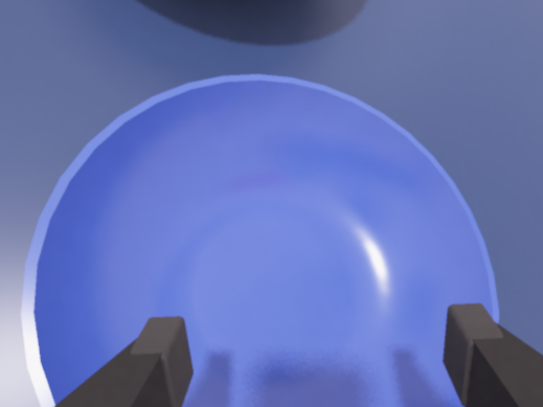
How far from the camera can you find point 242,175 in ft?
0.644

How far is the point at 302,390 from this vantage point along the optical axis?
17.0cm

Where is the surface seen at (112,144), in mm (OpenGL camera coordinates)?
(-55, 20, -158)

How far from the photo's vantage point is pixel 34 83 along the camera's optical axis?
201 millimetres

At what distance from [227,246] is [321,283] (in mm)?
45

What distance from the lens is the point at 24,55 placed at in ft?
0.675

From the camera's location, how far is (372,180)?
200mm

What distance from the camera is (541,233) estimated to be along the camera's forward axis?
23.7cm

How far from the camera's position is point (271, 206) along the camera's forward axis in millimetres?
199

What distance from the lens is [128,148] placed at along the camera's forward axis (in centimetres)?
16.4

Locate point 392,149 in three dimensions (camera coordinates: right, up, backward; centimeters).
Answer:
(5.6, 2.5, -19.3)

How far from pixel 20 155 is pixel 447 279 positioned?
18.8cm

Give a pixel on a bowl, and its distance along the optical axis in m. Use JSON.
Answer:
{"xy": [265, 274], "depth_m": 0.186}
